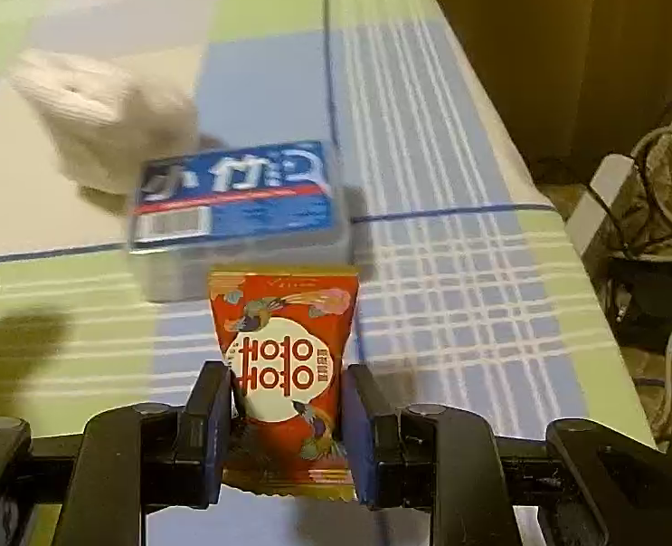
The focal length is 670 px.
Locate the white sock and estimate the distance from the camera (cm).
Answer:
(107,118), 23.1 cm

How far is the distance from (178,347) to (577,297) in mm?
153

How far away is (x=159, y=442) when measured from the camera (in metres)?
0.097

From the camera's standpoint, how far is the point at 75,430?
223mm

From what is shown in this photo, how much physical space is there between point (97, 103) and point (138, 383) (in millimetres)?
104

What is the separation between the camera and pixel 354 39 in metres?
0.395

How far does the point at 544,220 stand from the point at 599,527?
22.7cm

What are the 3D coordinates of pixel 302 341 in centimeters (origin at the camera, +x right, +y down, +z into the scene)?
(-0.7, 1.5, 14.3)

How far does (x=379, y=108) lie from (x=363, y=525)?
219 mm

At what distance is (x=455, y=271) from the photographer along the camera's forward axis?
10.40 inches

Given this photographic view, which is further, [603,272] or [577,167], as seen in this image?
[577,167]

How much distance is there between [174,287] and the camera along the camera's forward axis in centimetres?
25.7

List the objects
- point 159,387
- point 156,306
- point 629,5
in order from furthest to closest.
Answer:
point 629,5
point 156,306
point 159,387

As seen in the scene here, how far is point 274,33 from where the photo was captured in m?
0.405

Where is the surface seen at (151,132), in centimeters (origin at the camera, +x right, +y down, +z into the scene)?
(-7.3, -5.5, 25.9)

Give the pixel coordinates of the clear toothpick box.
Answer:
(238, 208)

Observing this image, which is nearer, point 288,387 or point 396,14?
point 288,387

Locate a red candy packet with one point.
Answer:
(285, 371)

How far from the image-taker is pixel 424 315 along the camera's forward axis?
0.823 ft

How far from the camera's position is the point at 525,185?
296 mm
